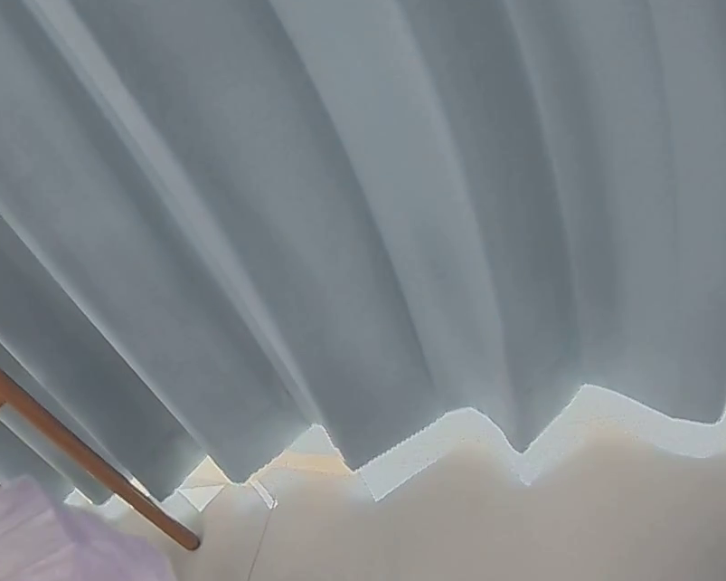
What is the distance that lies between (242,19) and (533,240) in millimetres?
324

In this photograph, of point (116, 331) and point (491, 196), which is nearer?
point (491, 196)

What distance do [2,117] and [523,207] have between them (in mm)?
528

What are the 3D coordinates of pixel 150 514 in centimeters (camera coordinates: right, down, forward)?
(-30.7, 31.2, 57.9)

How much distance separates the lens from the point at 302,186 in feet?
1.539

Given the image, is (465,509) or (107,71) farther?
(465,509)

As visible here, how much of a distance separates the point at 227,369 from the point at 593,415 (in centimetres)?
48.9

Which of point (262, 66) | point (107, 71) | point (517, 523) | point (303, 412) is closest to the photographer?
point (107, 71)

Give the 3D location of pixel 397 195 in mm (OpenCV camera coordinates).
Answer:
(33, -90, 469)

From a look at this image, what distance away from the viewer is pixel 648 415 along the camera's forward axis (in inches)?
21.51

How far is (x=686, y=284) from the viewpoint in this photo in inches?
16.42

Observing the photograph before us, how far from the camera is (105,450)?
0.640 metres

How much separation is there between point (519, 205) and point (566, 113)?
0.094 meters

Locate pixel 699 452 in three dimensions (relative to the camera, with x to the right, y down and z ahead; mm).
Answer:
(401, 155, 478)

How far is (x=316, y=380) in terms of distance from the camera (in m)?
0.532

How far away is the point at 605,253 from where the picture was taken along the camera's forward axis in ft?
1.556

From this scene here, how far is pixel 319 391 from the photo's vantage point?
1.760 feet

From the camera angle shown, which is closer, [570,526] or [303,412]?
[570,526]

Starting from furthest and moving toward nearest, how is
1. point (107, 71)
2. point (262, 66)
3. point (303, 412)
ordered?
1. point (303, 412)
2. point (262, 66)
3. point (107, 71)

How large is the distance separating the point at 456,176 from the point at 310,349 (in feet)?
0.790

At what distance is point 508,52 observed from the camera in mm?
403

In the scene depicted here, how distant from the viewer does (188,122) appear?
40.7 cm
